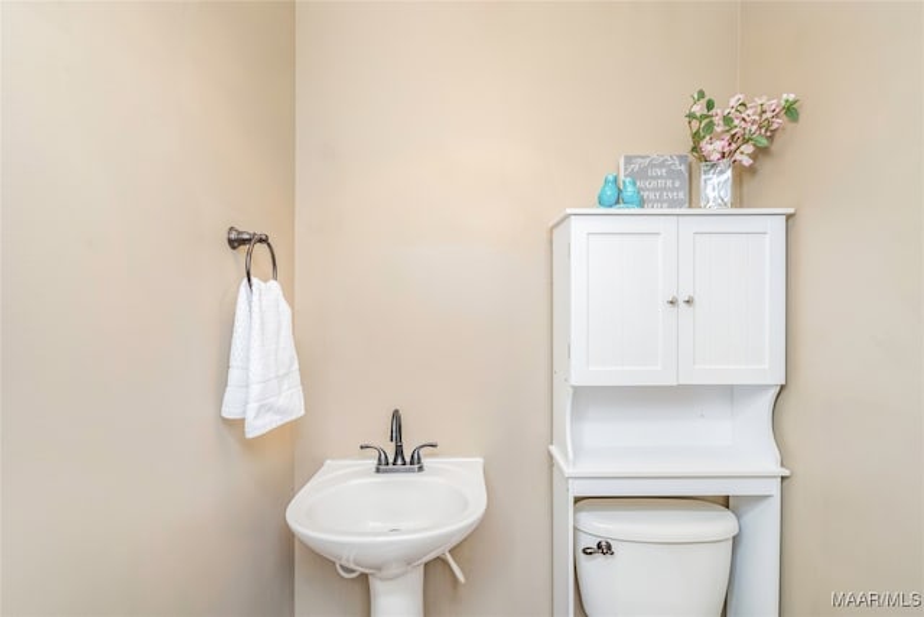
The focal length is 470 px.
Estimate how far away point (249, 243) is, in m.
1.27
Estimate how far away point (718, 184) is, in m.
1.54
